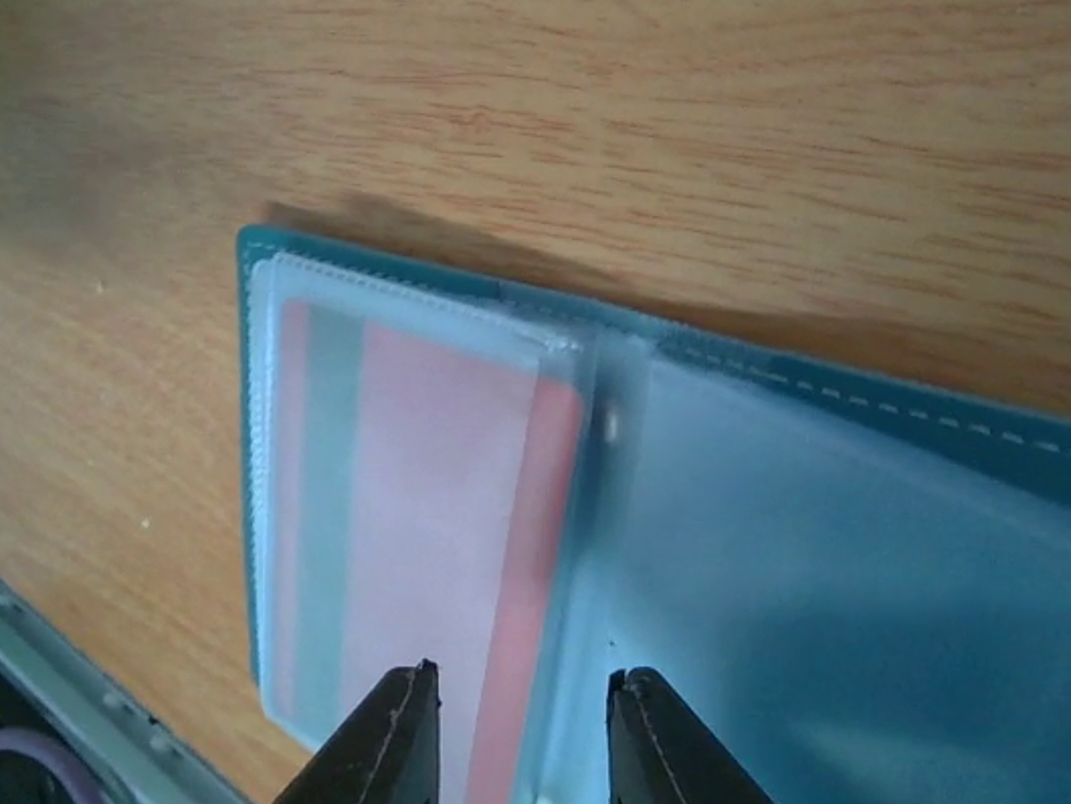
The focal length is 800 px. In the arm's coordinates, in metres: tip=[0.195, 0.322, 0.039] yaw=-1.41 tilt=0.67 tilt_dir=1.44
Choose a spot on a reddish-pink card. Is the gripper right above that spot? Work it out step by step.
Reddish-pink card: at (423, 538)
Spot straight below the gripper: (607, 643)
Gap right in the image ≈ -0.031 m
Gap up in the image ≈ 0.009 m
Image right, in the arm's axes = (cos(yaw), sin(yaw)) = (cos(-1.41), sin(-1.41)) = (0.160, -0.987)
Image up, in the arm's axes = (-sin(yaw), cos(yaw)) = (0.987, 0.160)
Move = gap right × image right + gap up × image up = -0.031 × (0.160, -0.987) + 0.009 × (0.987, 0.160) = (0.004, 0.032) m
Goal = tip + move = (0.195, 0.322) + (0.004, 0.032) = (0.199, 0.354) m
Length of the move = √(0.004² + 0.032²) = 0.032 m
Lined up (within 0.02 m)? 0.032 ≥ 0.02, so no
